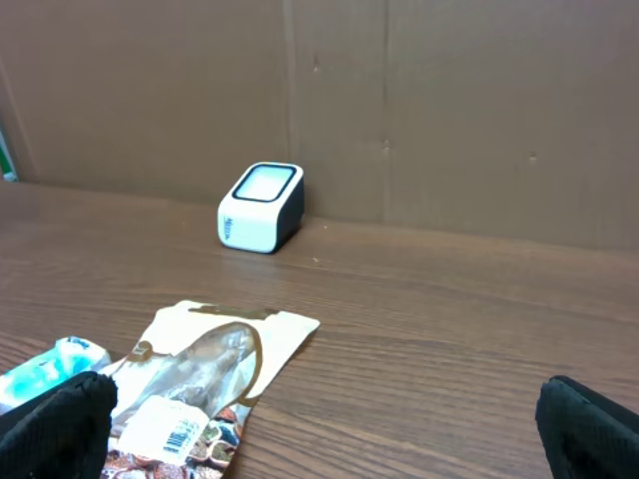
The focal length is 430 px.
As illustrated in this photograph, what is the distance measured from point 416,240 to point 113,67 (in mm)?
593

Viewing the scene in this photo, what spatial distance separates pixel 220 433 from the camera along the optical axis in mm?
285

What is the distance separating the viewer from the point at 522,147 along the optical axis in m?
0.542

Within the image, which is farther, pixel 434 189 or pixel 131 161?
pixel 131 161

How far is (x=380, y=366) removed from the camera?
0.370 metres

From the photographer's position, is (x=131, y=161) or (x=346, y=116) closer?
(x=346, y=116)

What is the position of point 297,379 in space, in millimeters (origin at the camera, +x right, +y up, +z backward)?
(-18, -117, -359)

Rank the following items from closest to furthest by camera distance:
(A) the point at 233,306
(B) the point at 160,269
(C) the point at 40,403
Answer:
(C) the point at 40,403, (A) the point at 233,306, (B) the point at 160,269

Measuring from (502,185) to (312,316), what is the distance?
12.61 inches

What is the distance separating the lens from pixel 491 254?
54.7cm

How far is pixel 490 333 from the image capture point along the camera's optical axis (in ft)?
1.323

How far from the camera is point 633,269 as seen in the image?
503mm

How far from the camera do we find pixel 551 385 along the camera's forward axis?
89 mm

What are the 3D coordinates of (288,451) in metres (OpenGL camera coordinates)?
(-0.021, -0.146, -0.297)

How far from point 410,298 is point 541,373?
0.487 feet

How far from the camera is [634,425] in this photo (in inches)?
2.67

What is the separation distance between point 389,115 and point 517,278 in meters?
0.272

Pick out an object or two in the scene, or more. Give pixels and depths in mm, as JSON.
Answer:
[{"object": "white barcode label", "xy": [172, 429], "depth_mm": 281}]
